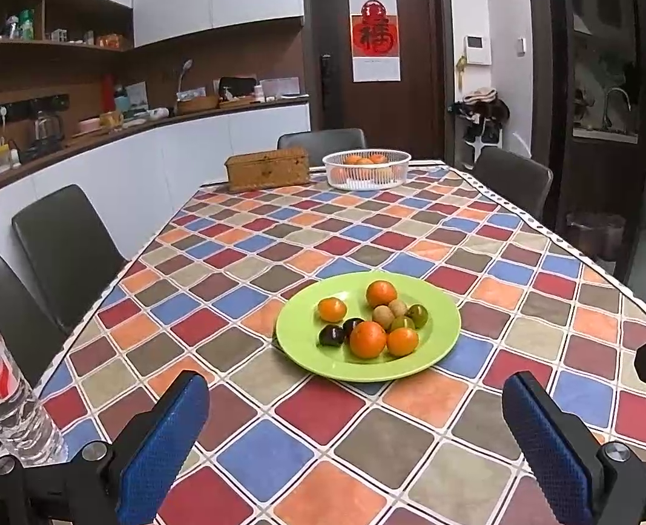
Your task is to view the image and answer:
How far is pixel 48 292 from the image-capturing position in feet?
2.778

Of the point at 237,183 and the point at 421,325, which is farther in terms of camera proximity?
the point at 237,183

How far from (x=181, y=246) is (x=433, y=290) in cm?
53.4

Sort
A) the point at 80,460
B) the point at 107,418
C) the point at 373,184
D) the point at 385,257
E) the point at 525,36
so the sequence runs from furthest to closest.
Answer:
the point at 525,36 → the point at 373,184 → the point at 385,257 → the point at 107,418 → the point at 80,460

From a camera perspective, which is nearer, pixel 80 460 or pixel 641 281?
pixel 80 460

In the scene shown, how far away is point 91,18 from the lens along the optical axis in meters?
1.476

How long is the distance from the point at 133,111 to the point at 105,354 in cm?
220.0

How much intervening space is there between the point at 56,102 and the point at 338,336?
6.515 ft

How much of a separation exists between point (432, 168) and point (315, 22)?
5.462 ft

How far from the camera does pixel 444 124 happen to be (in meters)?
2.349

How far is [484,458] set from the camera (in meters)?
0.263

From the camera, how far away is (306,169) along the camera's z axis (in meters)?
1.107

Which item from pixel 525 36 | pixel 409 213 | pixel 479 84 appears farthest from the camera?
pixel 479 84

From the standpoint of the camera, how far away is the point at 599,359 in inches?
13.23

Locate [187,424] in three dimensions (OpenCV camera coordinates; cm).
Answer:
(-4.2, 4.9, 10.1)

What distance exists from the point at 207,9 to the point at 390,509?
7.445 ft

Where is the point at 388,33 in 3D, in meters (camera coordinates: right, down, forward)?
(0.420, -1.583, 2.186)

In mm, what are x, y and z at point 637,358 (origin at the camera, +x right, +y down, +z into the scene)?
(133, 41, 113)

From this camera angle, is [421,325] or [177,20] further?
[177,20]

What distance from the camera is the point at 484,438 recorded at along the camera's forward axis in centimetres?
28.1

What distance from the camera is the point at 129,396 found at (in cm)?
36.9

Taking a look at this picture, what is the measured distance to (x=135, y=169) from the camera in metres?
1.647

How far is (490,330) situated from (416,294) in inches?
4.42
